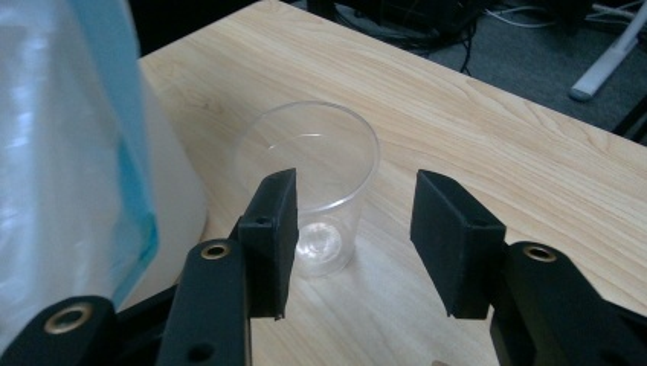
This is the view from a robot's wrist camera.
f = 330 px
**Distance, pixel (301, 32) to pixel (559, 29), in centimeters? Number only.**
156

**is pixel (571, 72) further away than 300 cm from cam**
No

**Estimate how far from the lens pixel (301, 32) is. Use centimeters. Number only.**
41

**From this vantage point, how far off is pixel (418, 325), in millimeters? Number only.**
191

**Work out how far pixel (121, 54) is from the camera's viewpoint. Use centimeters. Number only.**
11

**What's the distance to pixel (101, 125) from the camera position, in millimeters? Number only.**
109

